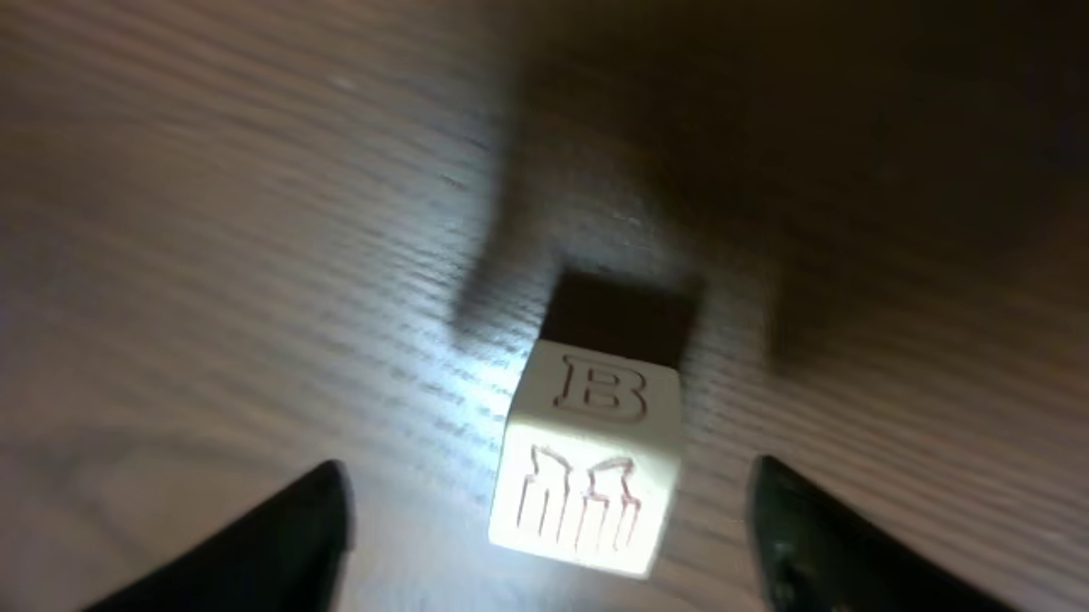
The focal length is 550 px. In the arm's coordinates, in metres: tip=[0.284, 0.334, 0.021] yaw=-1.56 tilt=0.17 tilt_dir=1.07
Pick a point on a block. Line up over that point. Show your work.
Block: at (591, 459)
Where the gripper would land: (539, 502)
Gap right in the image ~ 0.008 m
Gap up in the image ~ 0.010 m
Image right, in the arm's axes = (cos(yaw), sin(yaw)) = (cos(-1.56), sin(-1.56)) = (0.011, -1.000)
Image up, in the arm's axes = (-sin(yaw), cos(yaw)) = (1.000, 0.011)
Move = gap right * image right + gap up * image up = 0.008 * (0.011, -1.000) + 0.010 * (1.000, 0.011) = (0.010, -0.008) m
Goal = tip + move = (0.284, 0.334) + (0.010, -0.008) = (0.294, 0.326) m
Distance to move = sqrt(0.010**2 + (-0.008)**2) = 0.013 m
Already lined up (within 0.02 m)? 0.013 < 0.02, so yes
